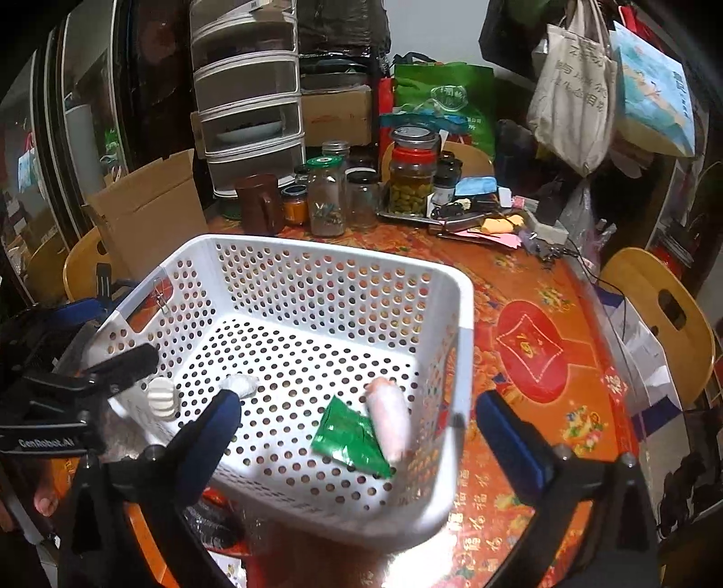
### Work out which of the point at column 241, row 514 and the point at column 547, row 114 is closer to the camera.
the point at column 241, row 514

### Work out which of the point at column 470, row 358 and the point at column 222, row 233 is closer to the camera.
the point at column 470, row 358

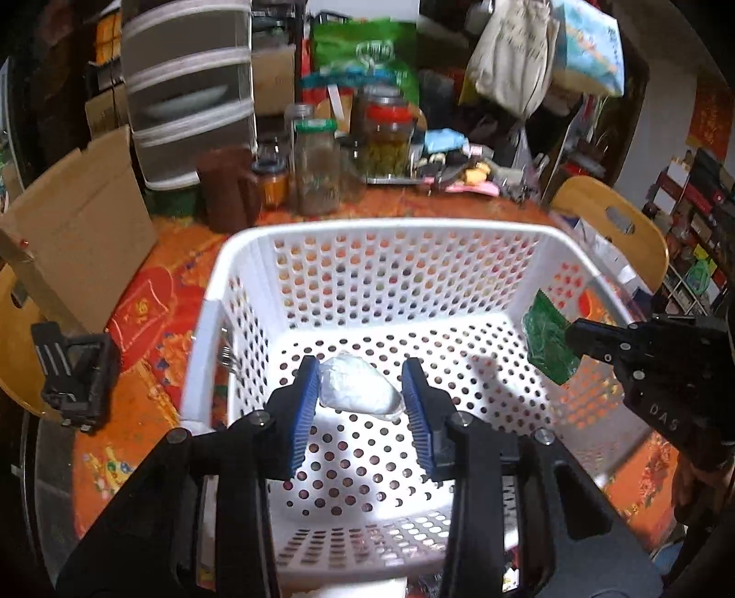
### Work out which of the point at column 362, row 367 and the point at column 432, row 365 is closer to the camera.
the point at column 362, row 367

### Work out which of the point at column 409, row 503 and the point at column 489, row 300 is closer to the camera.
the point at column 409, row 503

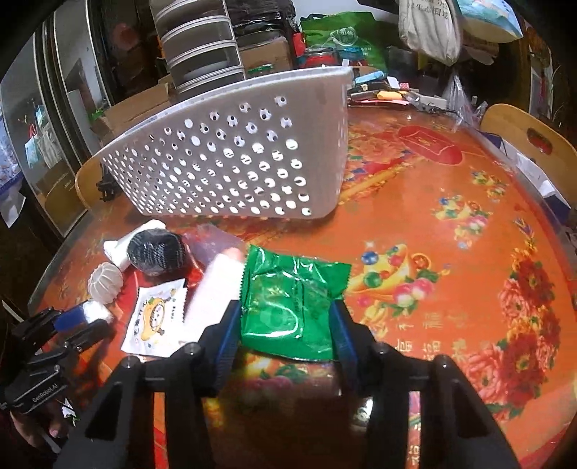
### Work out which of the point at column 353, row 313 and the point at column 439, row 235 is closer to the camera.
the point at column 353, row 313

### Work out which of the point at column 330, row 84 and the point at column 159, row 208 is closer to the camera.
the point at column 330, row 84

